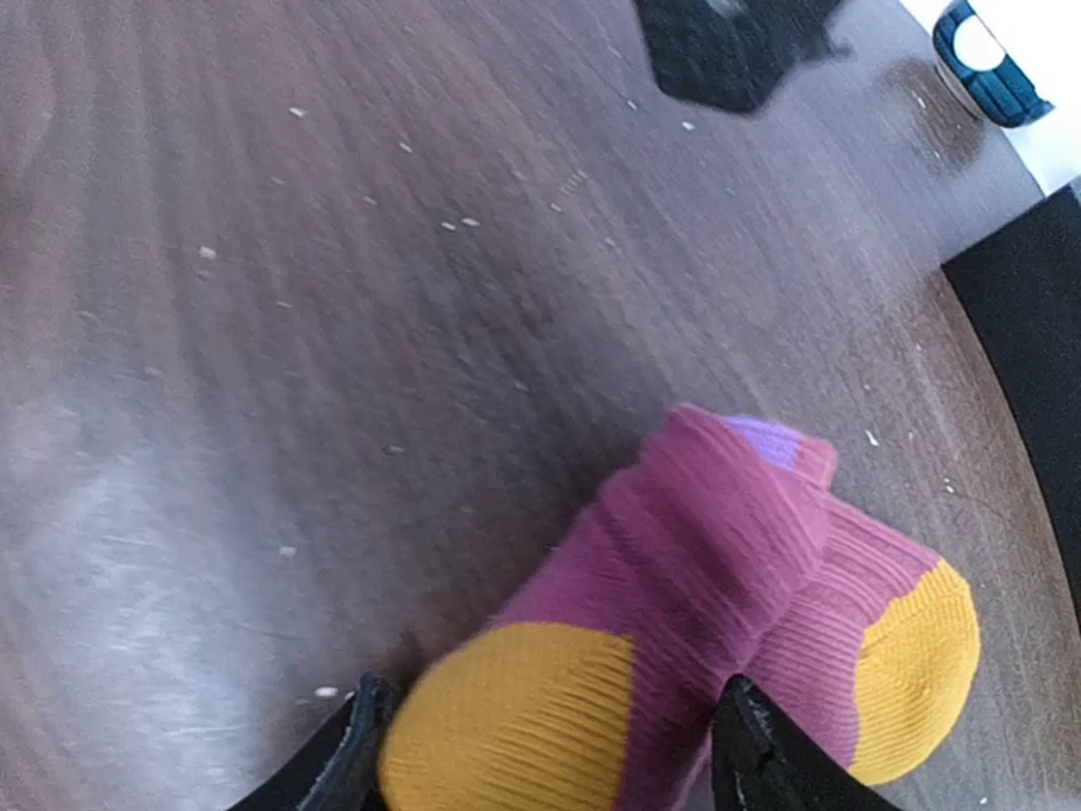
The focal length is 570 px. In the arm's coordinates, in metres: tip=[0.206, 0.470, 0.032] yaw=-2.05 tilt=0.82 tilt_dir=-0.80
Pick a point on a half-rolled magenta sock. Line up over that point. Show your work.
Half-rolled magenta sock: pixel (580, 702)
Where the gripper would land: (558, 708)
Error right in the picture ≈ -0.002 m
Error up in the picture ≈ 0.004 m
Picture right, in the arm's axes = (cos(yaw), sin(yaw)) = (cos(-2.05), sin(-2.05)) = (-0.461, -0.887)
Picture up, in the arm's axes = (-sin(yaw), cos(yaw)) = (0.887, -0.461)
Move = error right × picture right + error up × picture up = -0.002 × (-0.461, -0.887) + 0.004 × (0.887, -0.461) = (0.004, 0.000) m
Target = tip + move = (0.206, 0.470) + (0.004, 0.000) = (0.210, 0.470) m
Distance to move = √(0.004² + 0.000²) = 0.004 m
Lined up before the move (within 0.02 m)? 0.004 < 0.02, so yes
